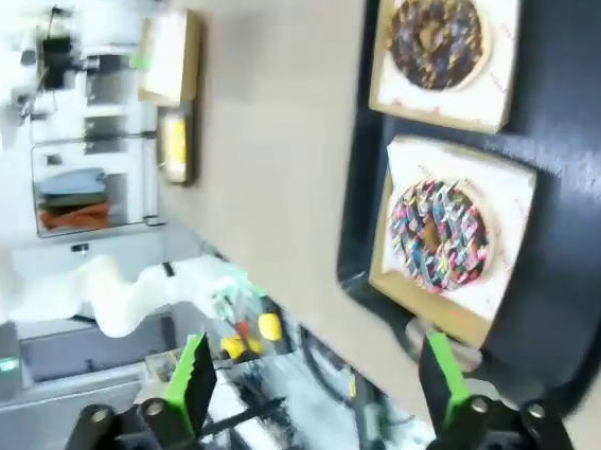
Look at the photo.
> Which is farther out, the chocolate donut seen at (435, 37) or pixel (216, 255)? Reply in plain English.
Between pixel (216, 255) and the chocolate donut seen at (435, 37), the one that lies farther from the camera is pixel (216, 255).
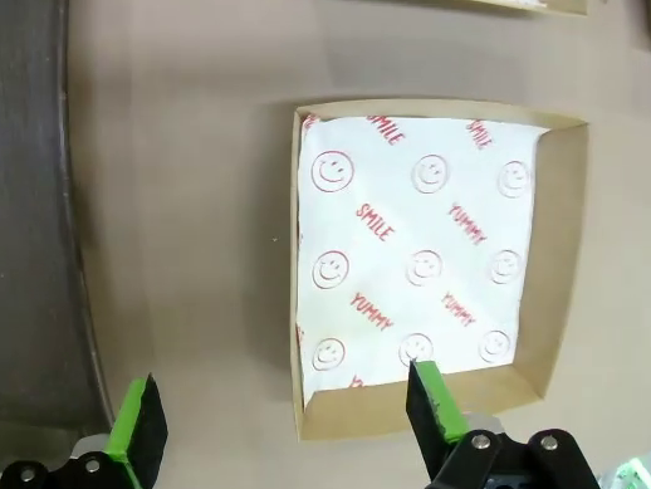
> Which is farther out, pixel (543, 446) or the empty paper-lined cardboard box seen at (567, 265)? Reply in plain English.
Between the empty paper-lined cardboard box seen at (567, 265) and pixel (543, 446), the one that lies farther from the camera is the empty paper-lined cardboard box seen at (567, 265).
